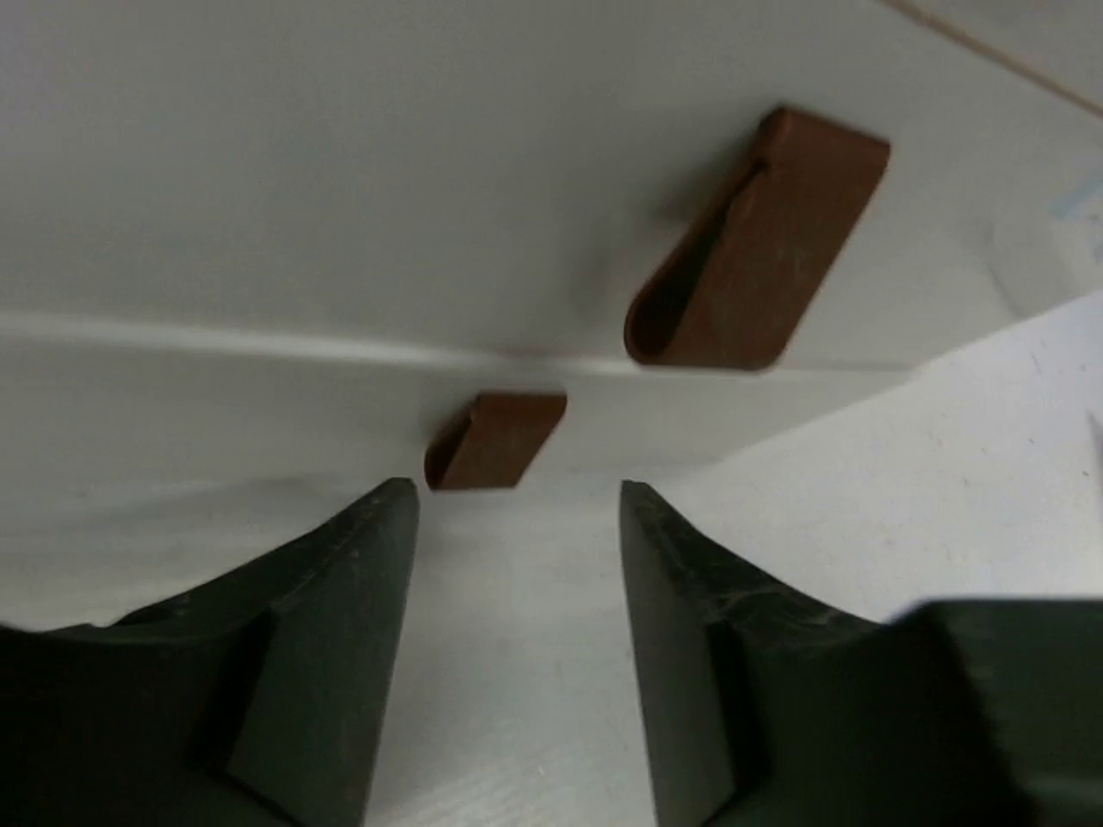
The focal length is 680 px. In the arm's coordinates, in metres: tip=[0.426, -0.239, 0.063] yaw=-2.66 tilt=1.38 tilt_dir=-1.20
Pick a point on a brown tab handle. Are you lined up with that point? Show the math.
Brown tab handle: at (726, 302)
Spot straight below the gripper: (514, 496)
Error right in the image ≈ -0.009 m, ignoring height (the point only appears right of the landing spot because of the viewpoint)
Error up in the image ≈ 0.000 m
Image right, in the arm's axes = (cos(yaw), sin(yaw)) = (cos(-2.66), sin(-2.66)) = (-0.886, -0.463)
Image up, in the arm's axes = (-sin(yaw), cos(yaw)) = (0.463, -0.886)
Move = error right × image right + error up × image up = -0.009 × (-0.886, -0.463) + 0.000 × (0.463, -0.886) = (0.008, 0.004) m
Goal = tip + move = (0.426, -0.239) + (0.008, 0.004) = (0.434, -0.235) m
Distance to move = √(0.008² + 0.004²) = 0.009 m
Lined up (within 0.02 m)? 0.009 < 0.02, so yes
